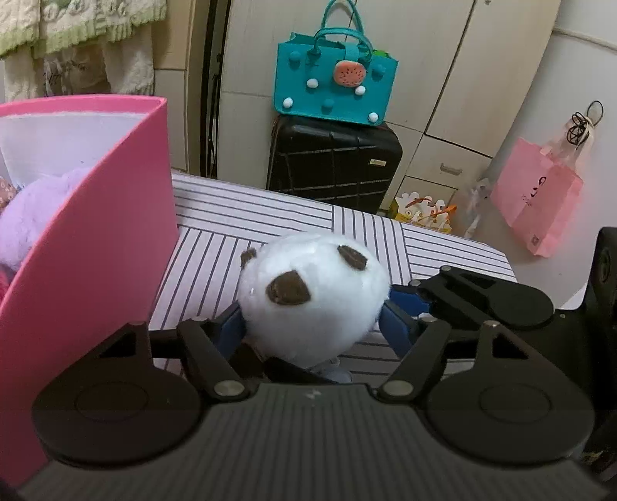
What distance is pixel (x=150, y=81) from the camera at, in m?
0.81 m

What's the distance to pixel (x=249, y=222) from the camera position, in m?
0.23 m

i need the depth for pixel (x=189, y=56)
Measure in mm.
797 mm

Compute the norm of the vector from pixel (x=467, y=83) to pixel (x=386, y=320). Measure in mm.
957 mm

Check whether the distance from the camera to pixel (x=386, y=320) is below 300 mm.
yes

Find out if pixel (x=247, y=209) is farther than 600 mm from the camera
no

